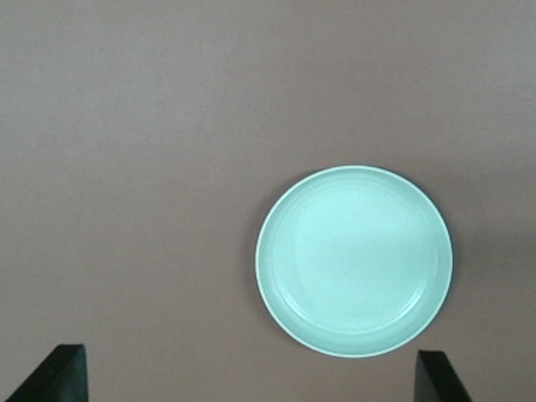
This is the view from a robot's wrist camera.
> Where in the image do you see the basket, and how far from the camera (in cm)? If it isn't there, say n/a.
n/a
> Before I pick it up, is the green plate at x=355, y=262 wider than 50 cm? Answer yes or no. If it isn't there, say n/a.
no
